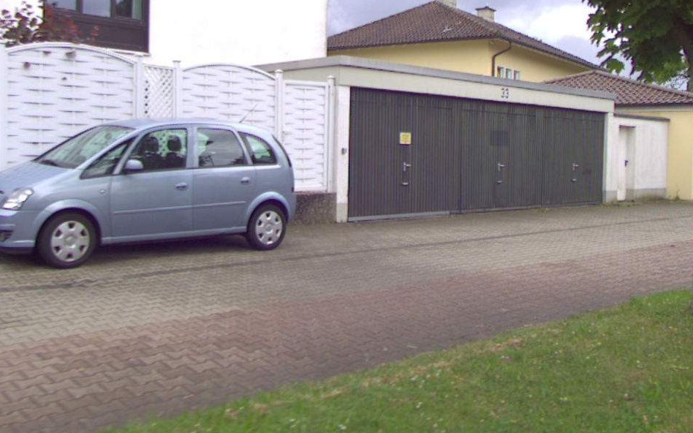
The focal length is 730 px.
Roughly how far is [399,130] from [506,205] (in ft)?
12.5

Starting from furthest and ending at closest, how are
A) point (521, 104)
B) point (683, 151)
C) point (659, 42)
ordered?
point (683, 151)
point (521, 104)
point (659, 42)

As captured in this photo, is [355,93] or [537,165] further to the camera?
[537,165]

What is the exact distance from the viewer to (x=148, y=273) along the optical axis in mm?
7510

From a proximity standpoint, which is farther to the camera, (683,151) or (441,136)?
(683,151)

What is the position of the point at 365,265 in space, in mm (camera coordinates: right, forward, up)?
(209, 8422, -534)

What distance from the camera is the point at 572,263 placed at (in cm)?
920

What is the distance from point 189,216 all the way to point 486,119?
871 centimetres

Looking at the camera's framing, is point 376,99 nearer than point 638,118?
Yes

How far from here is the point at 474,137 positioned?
15.2m

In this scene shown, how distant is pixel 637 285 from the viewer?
26.3ft

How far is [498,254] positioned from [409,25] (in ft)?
87.5

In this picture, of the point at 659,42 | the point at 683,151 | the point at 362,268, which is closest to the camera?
the point at 659,42

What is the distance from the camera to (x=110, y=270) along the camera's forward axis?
7.49 m

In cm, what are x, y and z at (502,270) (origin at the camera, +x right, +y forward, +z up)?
(178, 854, -58)

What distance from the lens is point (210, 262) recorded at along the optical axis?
27.1ft

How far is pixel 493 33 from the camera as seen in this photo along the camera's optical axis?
3062 cm

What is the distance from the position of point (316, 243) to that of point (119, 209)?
2.88m

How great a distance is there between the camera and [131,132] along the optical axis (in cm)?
808

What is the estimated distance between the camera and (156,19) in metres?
16.5

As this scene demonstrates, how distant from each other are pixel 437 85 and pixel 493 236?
3918 millimetres

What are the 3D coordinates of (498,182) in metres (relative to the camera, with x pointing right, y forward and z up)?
(3.29, 15.97, 0.73)

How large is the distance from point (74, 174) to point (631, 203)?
49.2 ft
